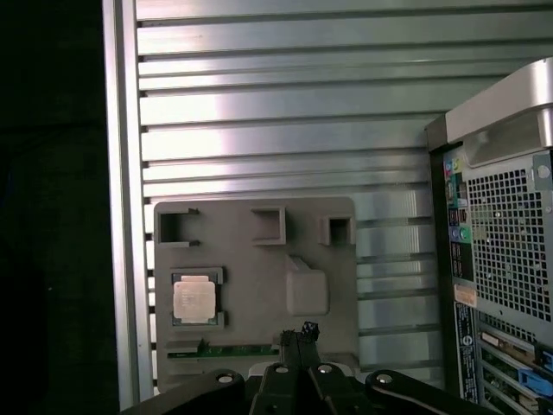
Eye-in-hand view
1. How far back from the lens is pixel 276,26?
38.3 cm.
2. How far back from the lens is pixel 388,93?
38.4 cm.
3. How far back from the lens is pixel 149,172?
37.9 cm.
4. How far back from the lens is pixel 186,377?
35.9 cm.
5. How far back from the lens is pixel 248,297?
36.9 cm.
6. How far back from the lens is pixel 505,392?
31.9 cm.
